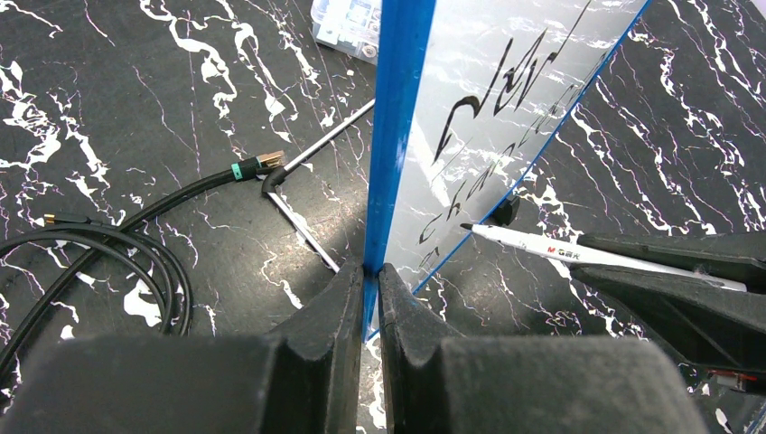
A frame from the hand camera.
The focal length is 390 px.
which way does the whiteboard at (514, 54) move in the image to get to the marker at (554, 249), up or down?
down
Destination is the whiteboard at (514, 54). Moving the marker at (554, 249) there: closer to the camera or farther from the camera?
closer
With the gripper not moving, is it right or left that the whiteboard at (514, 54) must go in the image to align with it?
left
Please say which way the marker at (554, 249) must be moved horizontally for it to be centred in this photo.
left
